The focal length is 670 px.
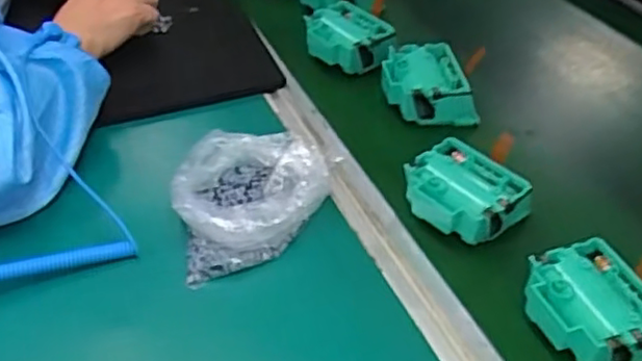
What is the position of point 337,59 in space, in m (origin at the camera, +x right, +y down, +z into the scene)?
(0.015, -0.116, 0.652)

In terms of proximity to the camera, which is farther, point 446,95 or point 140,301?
point 446,95

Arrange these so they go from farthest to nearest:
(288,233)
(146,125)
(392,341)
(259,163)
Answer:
(146,125)
(259,163)
(288,233)
(392,341)

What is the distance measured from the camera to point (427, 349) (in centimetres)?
42.4

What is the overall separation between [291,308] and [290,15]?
1.378 ft

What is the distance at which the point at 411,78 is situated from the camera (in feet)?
1.99

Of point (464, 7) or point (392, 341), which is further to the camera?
point (464, 7)

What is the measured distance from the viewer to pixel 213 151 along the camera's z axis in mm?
537

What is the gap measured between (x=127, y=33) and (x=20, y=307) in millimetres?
291

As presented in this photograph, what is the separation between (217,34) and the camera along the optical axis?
719 mm

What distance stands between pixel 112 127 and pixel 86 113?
0.161 ft

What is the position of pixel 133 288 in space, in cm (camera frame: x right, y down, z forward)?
(-13.0, 7.6, 45.2)

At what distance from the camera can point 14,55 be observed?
49.3 centimetres

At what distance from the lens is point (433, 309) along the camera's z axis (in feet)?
1.48

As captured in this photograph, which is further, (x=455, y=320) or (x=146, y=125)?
(x=146, y=125)

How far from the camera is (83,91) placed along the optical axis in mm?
522

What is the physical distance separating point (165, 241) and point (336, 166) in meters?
0.16

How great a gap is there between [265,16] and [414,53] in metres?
0.22

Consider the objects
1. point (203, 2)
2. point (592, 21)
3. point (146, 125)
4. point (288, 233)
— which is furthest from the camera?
point (592, 21)

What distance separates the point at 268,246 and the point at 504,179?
0.18m

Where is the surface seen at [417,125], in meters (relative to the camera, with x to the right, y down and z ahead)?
(0.085, -0.049, 0.610)

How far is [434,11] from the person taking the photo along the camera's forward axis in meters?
0.86

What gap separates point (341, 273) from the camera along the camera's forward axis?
0.47 meters
